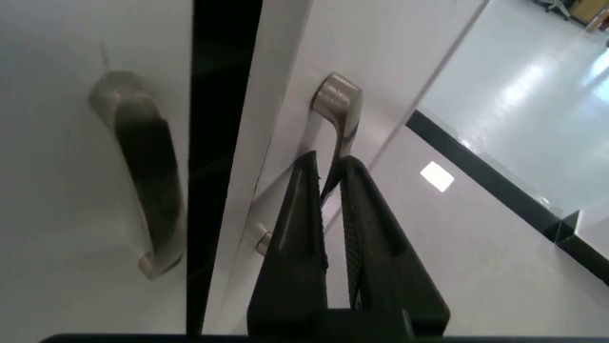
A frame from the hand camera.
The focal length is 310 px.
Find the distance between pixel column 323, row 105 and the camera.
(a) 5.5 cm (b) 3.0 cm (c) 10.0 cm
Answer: c
